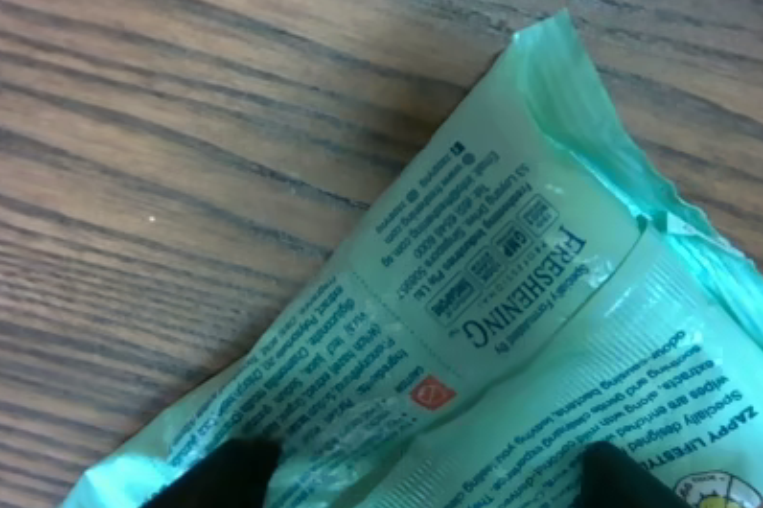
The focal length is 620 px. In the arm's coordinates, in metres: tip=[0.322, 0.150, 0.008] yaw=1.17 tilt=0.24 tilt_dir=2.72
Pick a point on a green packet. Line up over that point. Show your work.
Green packet: pixel (535, 317)
Spot straight below the gripper: (425, 474)
Offset right in the image ≈ 0.016 m
Offset up in the image ≈ 0.026 m
Image right, in the arm's axes = (cos(yaw), sin(yaw)) = (cos(1.17), sin(1.17)) = (0.390, 0.921)
Image up, in the arm's axes = (-sin(yaw), cos(yaw)) = (-0.921, 0.390)
Move = offset right * image right + offset up * image up = 0.016 * (0.390, 0.921) + 0.026 * (-0.921, 0.390) = (-0.018, 0.025) m
Target = tip + move = (0.322, 0.150) + (-0.018, 0.025) = (0.304, 0.175) m
Length of the move = sqrt((-0.018)^2 + 0.025^2) = 0.031 m
Lined up before moving (within 0.02 m)? 0.031 >= 0.02, so no
